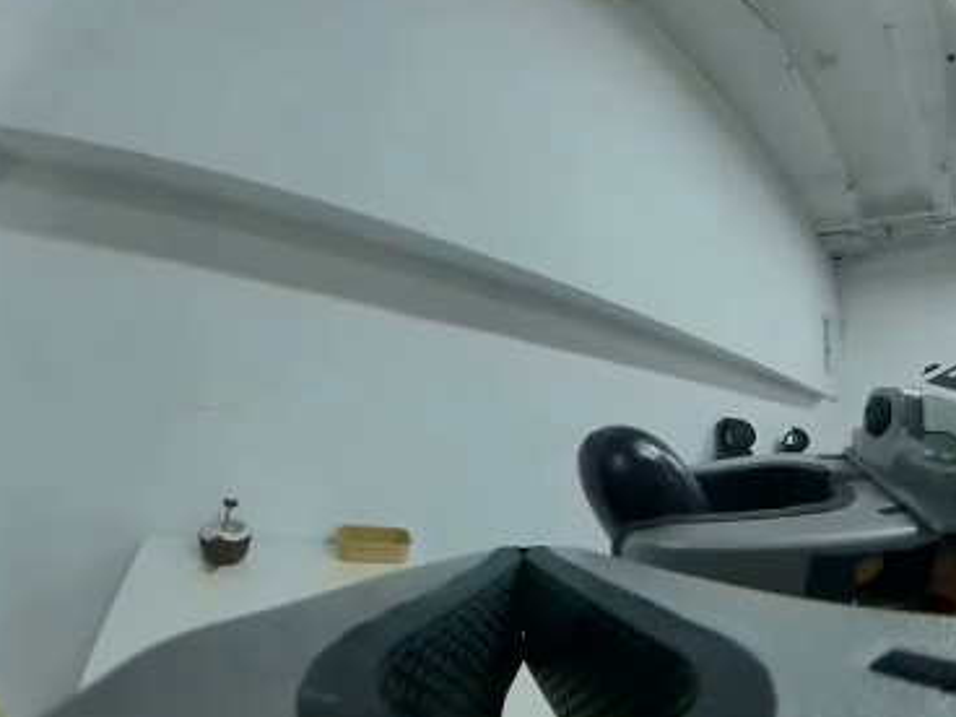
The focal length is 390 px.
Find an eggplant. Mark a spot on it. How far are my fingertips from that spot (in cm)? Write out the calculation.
Where the fingertips would meet: pixel (541, 535), depth ≈ 11.0 cm
Eggplant: pixel (640, 474), depth ≈ 13.2 cm
Forward = object depth − fingertip depth = 13.2 − 11.0 = 2.2 cm
Right of the fingertips ≈ 3.6 cm
Down from the fingertips ≈ -1.1 cm
Straight-line distance = √(forward² + right² + down²) = √(2.2² + 3.6² + (-1.1)²) = 4.4 cm
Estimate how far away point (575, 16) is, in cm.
125.3
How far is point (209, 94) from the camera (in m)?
0.580
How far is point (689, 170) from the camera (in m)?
1.651
